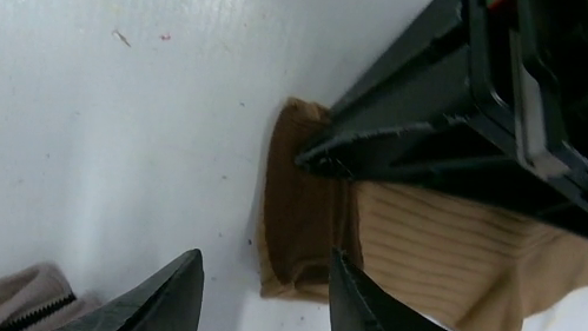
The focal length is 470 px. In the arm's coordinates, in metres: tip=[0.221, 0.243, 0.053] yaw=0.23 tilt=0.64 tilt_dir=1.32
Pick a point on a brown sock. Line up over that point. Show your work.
Brown sock: pixel (479, 266)
Spot straight below the gripper: (232, 217)
Offset right in the picture ≈ 0.125 m
Offset up in the picture ≈ -0.041 m
Picture right, in the arm's axes = (cos(yaw), sin(yaw)) = (cos(0.23), sin(0.23)) = (0.974, 0.228)
Picture up, in the arm's axes = (-sin(yaw), cos(yaw)) = (-0.228, 0.974)
Move = offset right × picture right + offset up × picture up = 0.125 × (0.974, 0.228) + (-0.041) × (-0.228, 0.974) = (0.131, -0.011) m
Target = tip + move = (0.221, 0.243) + (0.131, -0.011) = (0.352, 0.232) m
Distance to move = √(0.131² + (-0.011)²) = 0.131 m
Lined up to begin with (within 0.02 m)? 0.131 ≥ 0.02, so no
